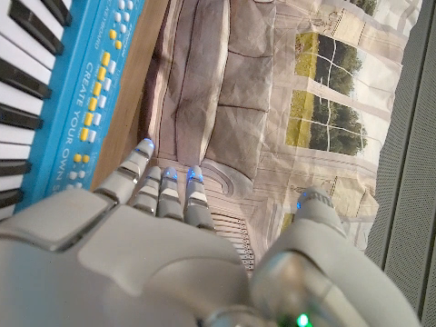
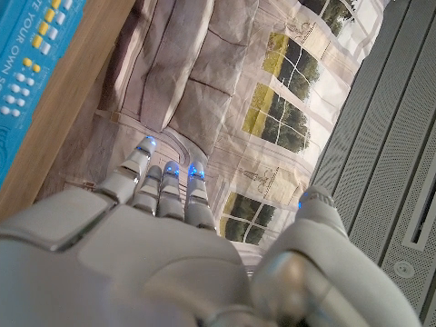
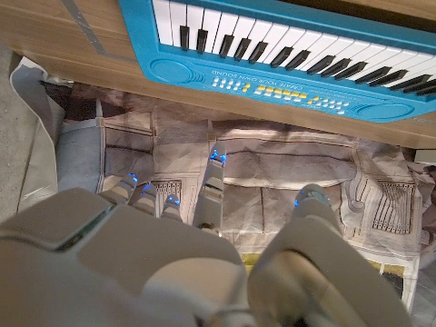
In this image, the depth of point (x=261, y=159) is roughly 77.0 centimetres.
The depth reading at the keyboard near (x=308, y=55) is 23.9 centimetres.
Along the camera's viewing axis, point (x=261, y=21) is 19.6 centimetres out.
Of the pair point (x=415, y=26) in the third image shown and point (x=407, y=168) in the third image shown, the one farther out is point (x=407, y=168) in the third image shown.
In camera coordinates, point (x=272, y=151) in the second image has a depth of 69.0 centimetres.
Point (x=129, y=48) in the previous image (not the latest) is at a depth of 55.1 centimetres.
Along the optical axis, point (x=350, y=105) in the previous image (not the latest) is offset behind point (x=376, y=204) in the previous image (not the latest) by 44.7 centimetres.
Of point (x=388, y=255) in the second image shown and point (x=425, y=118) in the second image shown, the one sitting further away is point (x=425, y=118) in the second image shown.
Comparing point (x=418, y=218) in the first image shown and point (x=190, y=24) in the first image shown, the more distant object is point (x=418, y=218) in the first image shown.
